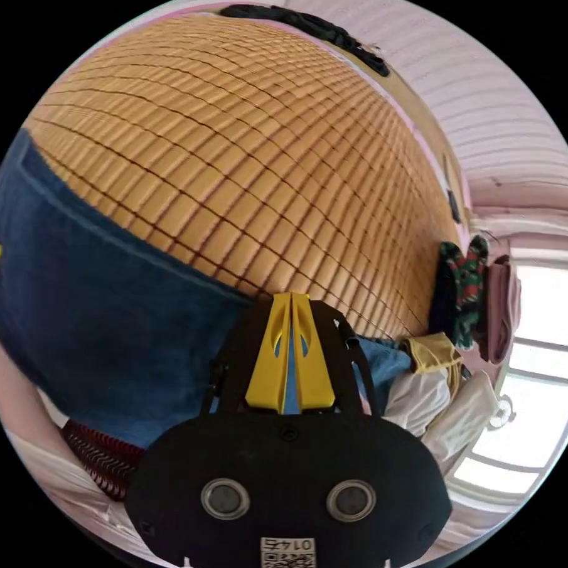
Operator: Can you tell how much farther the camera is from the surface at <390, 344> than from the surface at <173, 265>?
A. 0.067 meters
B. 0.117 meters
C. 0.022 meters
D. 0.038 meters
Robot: B
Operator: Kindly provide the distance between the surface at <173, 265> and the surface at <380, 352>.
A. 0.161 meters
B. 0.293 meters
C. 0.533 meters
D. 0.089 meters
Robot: B
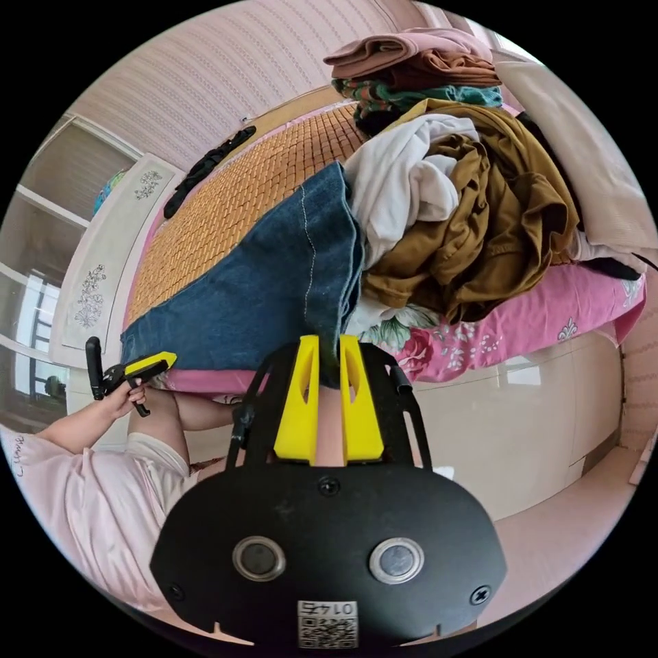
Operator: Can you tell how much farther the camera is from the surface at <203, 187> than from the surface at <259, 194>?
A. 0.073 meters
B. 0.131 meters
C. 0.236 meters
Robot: C
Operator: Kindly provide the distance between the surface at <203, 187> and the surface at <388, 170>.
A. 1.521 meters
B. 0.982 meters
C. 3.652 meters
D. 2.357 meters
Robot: B
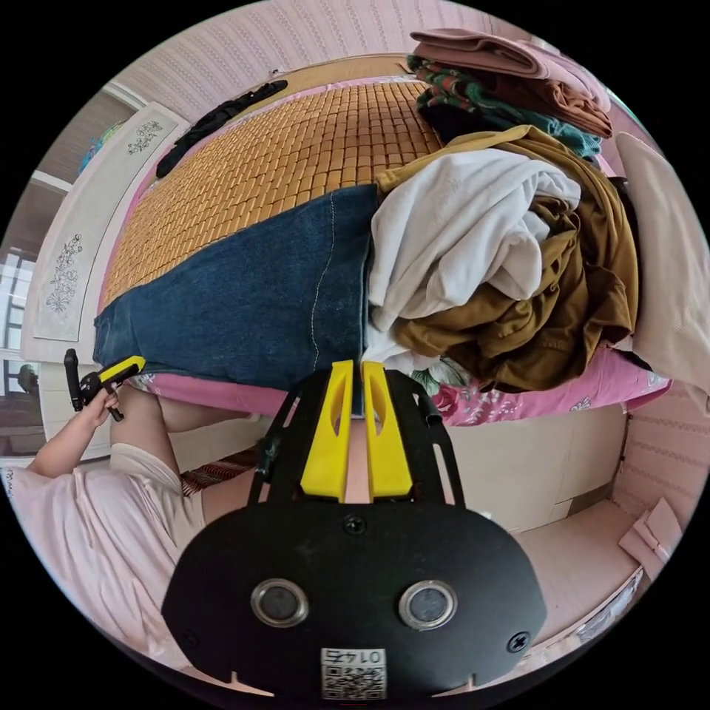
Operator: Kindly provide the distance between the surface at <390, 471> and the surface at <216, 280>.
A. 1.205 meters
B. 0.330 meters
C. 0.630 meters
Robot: B
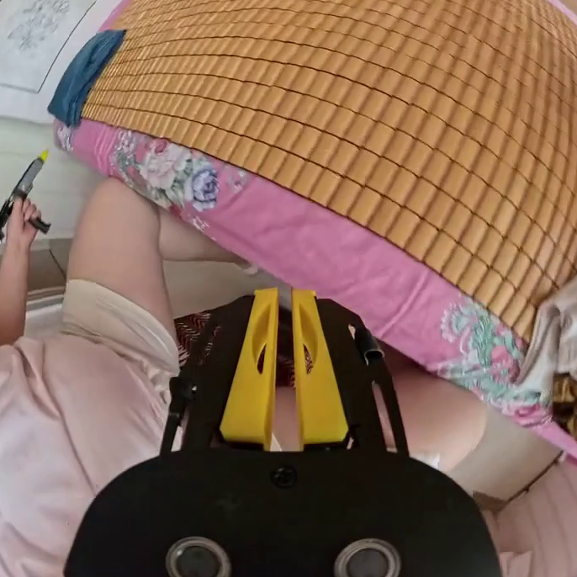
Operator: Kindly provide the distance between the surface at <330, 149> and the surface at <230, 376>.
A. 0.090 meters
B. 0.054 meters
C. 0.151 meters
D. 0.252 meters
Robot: D
